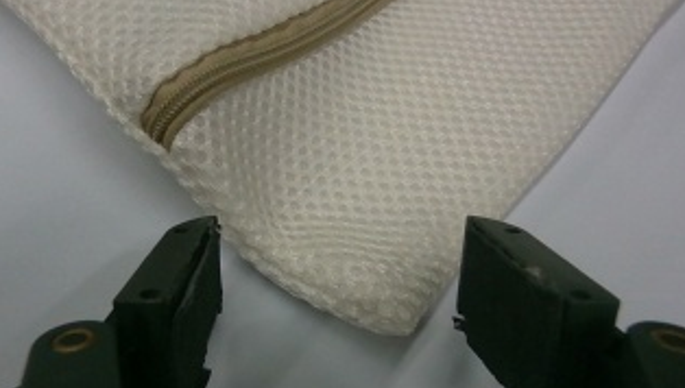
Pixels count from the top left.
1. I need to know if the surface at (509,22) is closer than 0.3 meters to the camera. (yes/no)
Yes
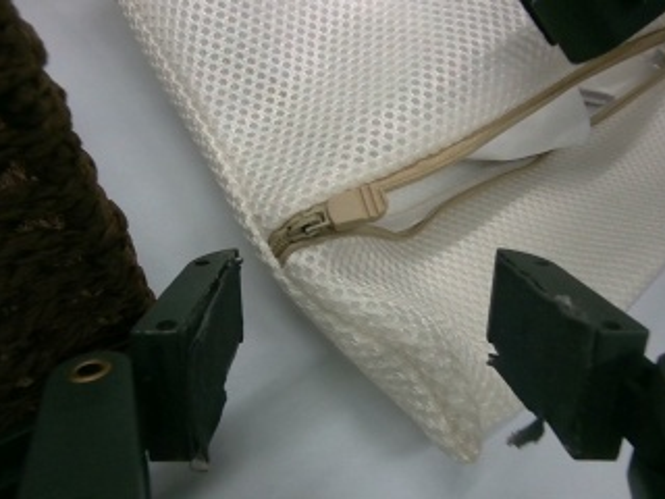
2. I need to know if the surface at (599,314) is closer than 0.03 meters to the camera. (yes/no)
No
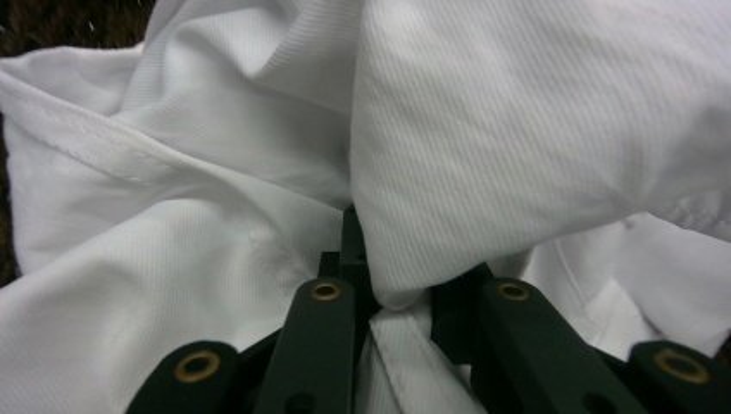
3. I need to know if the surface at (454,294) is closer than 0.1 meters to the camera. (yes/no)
Yes
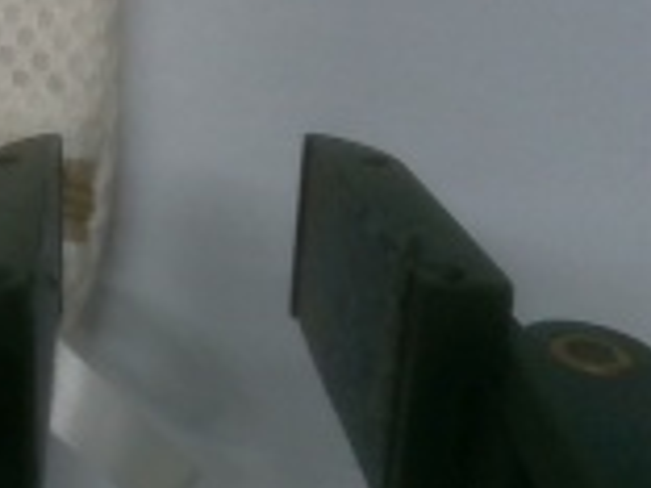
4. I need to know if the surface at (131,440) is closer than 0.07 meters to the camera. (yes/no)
No
